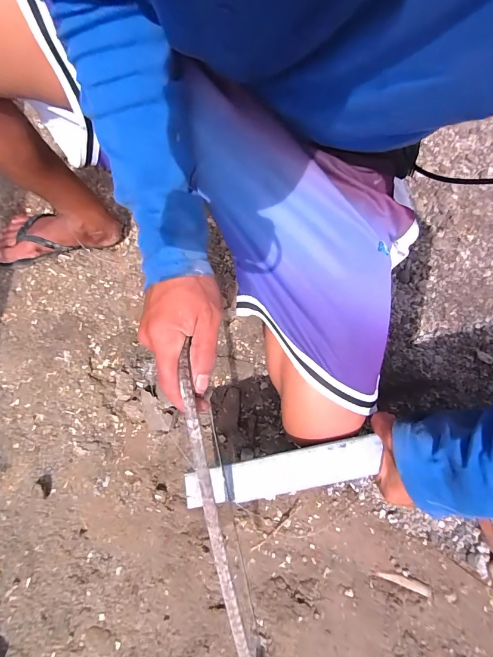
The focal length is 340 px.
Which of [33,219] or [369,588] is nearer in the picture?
[369,588]

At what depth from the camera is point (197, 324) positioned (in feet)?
0.968

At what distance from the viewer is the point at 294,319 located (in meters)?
0.383

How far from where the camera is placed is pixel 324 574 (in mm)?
522

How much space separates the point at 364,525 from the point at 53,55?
0.727 m

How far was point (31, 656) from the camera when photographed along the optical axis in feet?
1.572

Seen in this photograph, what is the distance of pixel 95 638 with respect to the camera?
0.493 m

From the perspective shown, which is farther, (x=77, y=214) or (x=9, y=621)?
(x=77, y=214)

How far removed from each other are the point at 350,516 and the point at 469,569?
0.178 meters

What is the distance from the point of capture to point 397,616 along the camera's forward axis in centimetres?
50.3

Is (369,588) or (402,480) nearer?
(402,480)

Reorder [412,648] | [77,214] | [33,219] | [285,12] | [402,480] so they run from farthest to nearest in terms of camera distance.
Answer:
[33,219] > [77,214] > [412,648] > [402,480] > [285,12]

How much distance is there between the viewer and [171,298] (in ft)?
0.948

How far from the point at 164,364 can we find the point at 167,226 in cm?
12.2

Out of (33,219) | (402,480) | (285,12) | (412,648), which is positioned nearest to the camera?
(285,12)

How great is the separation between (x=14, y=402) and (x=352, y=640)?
0.647 m

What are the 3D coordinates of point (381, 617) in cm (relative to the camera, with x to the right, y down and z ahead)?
(19.4, 41.5, 50.4)

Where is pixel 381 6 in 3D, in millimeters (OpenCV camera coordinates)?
(76, -183, 192)

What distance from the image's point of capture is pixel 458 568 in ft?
1.678

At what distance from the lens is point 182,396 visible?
0.284m

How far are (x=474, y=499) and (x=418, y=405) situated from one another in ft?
0.887

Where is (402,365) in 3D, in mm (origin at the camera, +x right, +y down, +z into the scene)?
(270, 64, 597)

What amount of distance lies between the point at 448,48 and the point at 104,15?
10.92 inches
